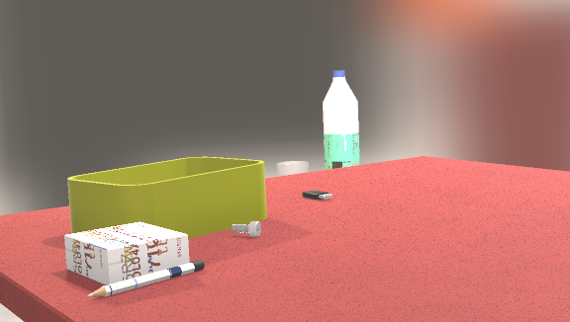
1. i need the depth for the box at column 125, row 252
26.6 in.
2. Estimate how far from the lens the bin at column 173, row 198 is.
32.2 in.
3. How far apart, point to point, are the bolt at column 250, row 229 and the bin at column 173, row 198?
3.1 in.
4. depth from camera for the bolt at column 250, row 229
32.5 in.
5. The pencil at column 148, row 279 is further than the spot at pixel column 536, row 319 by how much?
4.5 in.
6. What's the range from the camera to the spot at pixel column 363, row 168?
50.0 in.
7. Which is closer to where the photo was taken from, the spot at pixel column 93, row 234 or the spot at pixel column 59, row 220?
The spot at pixel column 93, row 234.
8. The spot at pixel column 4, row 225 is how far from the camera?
37.1 in.
